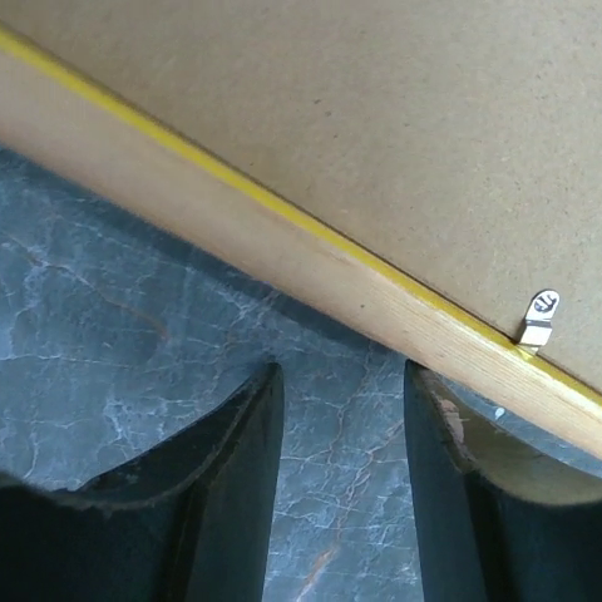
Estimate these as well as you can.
Does the TCP fall short of the small metal clip after 17 mm along its heading? True or false?
=> false
To get my fingers lined up with the small metal clip, which way and how far do I move sideways? Use mm.
=> right: 53 mm
